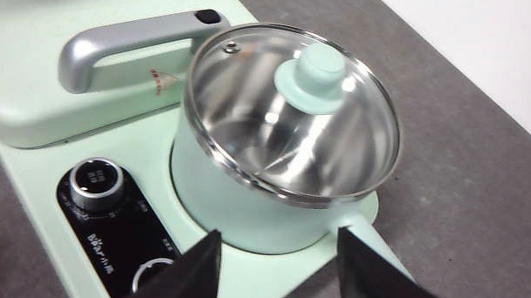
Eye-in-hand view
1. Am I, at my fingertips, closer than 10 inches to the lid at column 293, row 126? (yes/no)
Yes
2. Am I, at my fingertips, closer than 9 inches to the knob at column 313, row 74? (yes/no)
Yes
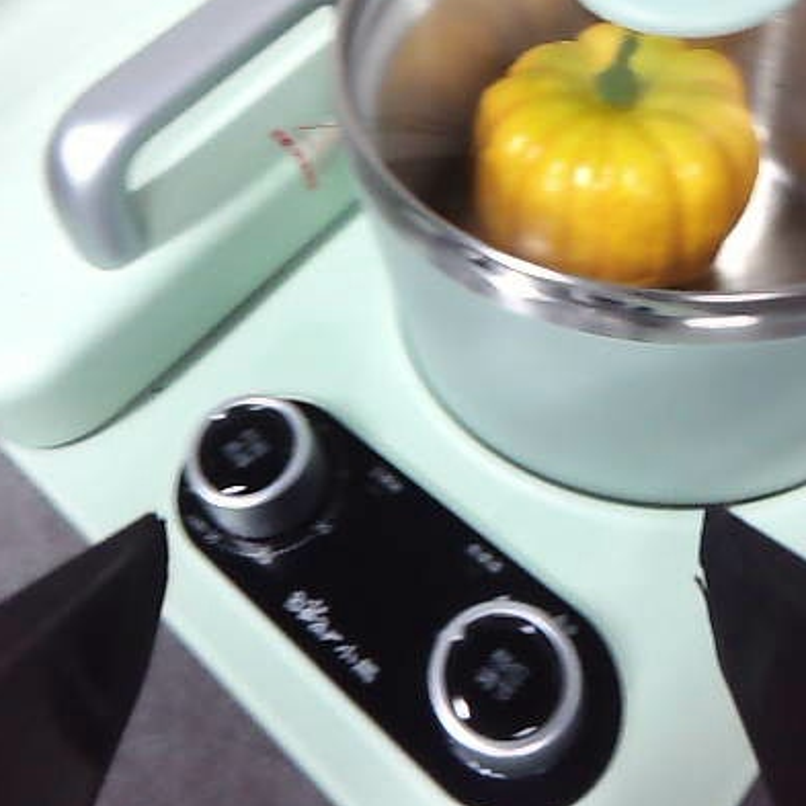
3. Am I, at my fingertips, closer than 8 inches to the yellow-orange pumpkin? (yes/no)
Yes
